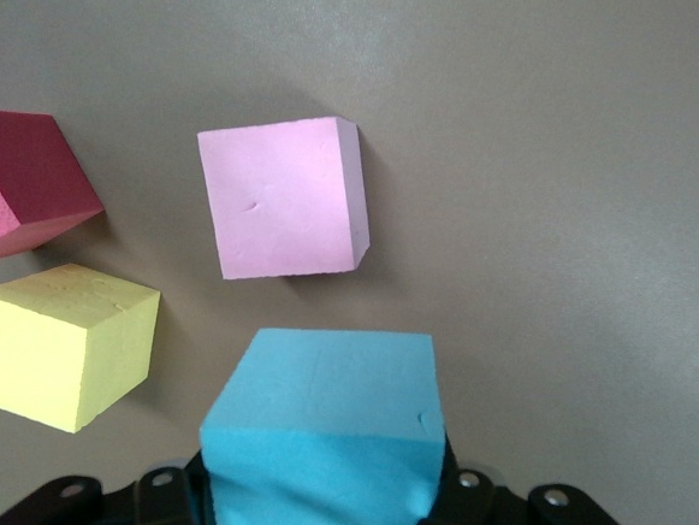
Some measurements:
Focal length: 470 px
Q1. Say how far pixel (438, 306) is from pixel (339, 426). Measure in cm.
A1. 14.7 cm

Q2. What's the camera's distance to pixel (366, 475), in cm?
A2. Close to 11.8 cm.

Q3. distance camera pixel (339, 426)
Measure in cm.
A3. Roughly 12.0 cm from the viewpoint.

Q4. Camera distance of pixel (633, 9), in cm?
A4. 21.1 cm from the camera.

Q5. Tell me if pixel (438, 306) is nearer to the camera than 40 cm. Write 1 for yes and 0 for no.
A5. 1

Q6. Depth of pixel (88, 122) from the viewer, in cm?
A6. Its depth is about 26.3 cm.

